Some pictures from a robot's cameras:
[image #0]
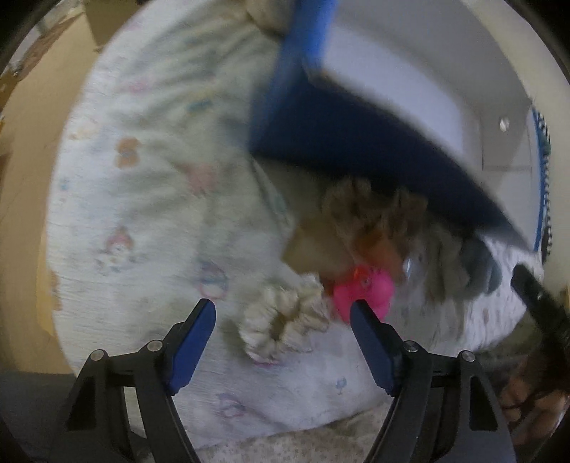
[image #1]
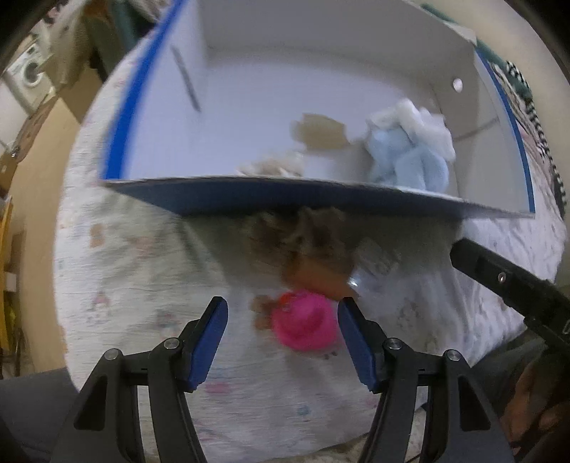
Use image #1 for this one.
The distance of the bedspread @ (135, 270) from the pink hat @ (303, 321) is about 0.140 m.
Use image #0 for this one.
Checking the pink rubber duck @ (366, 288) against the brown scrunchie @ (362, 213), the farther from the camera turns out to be the brown scrunchie.
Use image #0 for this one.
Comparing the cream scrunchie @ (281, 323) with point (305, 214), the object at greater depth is point (305, 214).
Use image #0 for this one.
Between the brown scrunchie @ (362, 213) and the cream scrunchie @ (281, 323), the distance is 0.099 m.
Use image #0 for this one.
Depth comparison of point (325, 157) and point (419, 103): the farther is point (419, 103).
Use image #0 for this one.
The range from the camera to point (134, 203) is 0.122 m.
